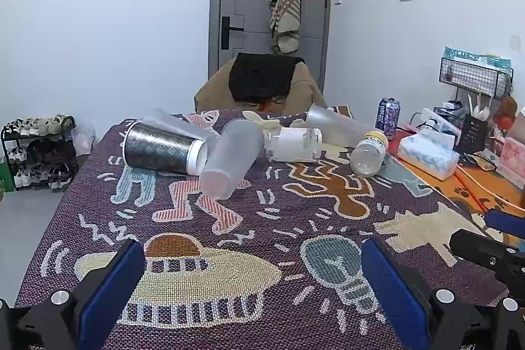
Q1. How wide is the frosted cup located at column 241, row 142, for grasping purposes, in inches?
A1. 2.6

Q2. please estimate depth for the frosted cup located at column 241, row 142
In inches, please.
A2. 18.1

